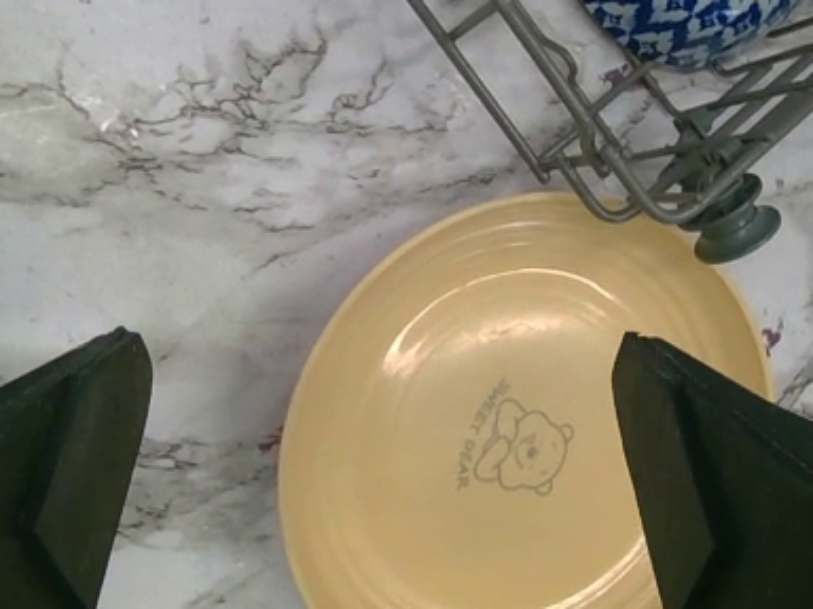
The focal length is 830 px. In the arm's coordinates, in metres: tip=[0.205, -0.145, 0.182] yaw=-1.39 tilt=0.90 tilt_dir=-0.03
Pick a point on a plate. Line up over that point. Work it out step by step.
Plate: pixel (464, 542)
Where the gripper would land: (281, 299)
Offset right in the image: about 0.070 m
Offset up in the image: about -0.095 m
Image right, in the arm's axes = (cos(yaw), sin(yaw)) = (cos(-1.39), sin(-1.39)) = (0.180, -0.984)
Image up, in the arm's axes = (-sin(yaw), cos(yaw)) = (0.984, 0.180)
Move = offset right * image right + offset up * image up = 0.070 * (0.180, -0.984) + (-0.095) * (0.984, 0.180) = (-0.081, -0.086) m
New position = tip + move = (0.205, -0.145) + (-0.081, -0.086) = (0.124, -0.231) m
Length of the move = sqrt((-0.081)^2 + (-0.086)^2) = 0.118 m
Lined up already (within 0.02 m)? 0.118 >= 0.02, so no
